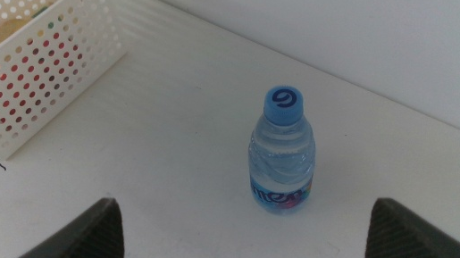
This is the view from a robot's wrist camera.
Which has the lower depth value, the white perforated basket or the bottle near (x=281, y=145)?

Should be the bottle.

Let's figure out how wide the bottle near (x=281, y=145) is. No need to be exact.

About 2 inches.

